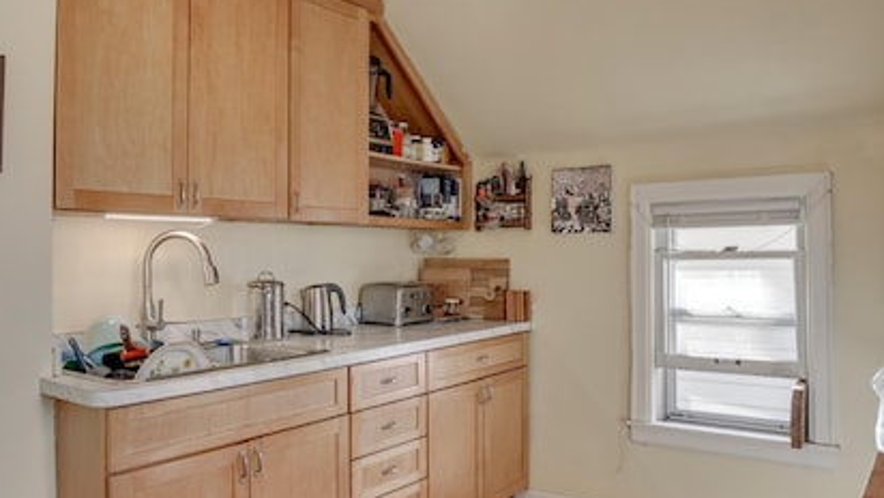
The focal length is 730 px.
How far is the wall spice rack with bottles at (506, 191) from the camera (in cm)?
377.3
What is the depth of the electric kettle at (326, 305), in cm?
329.1
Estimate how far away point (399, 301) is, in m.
3.55
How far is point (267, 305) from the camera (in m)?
3.07
